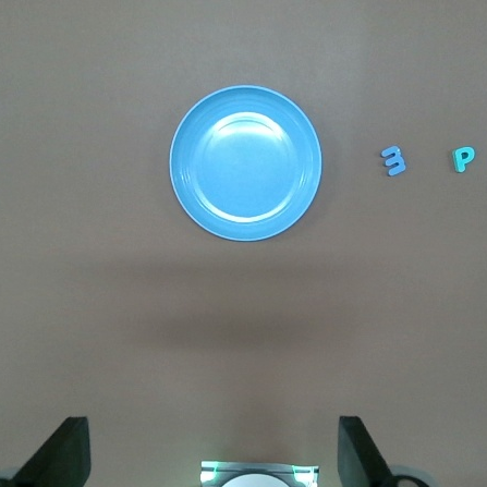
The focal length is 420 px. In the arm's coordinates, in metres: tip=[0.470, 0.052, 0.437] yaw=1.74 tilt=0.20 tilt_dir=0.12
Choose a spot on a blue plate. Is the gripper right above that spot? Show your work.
Blue plate: pixel (245, 165)
Going straight down, the gripper lands at: (237, 222)
Error right in the image ≈ 0.013 m
Error up in the image ≈ 0.076 m
Image right, in the arm's axes = (cos(yaw), sin(yaw)) = (cos(1.74), sin(1.74)) = (-0.168, 0.986)
Image up, in the arm's axes = (-sin(yaw), cos(yaw)) = (-0.986, -0.168)
Move = error right × image right + error up × image up = 0.013 × (-0.168, 0.986) + 0.076 × (-0.986, -0.168) = (-0.077, 0.000) m
Goal = tip + move = (0.470, 0.052) + (-0.077, 0.000) = (0.393, 0.052) m
Length of the move = √((-0.077)² + 0.000²) = 0.077 m
Lined up (within 0.02 m)? 0.077 ≥ 0.02, so no
